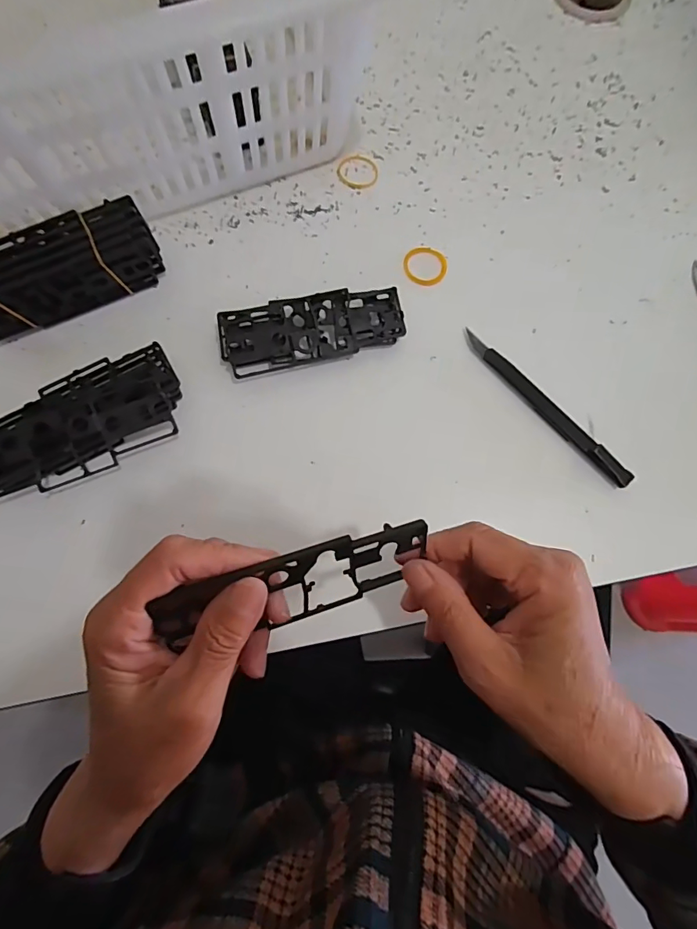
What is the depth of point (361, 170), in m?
0.364
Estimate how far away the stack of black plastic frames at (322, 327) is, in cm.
32.7
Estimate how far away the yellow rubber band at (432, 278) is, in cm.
35.0
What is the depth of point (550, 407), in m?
0.316
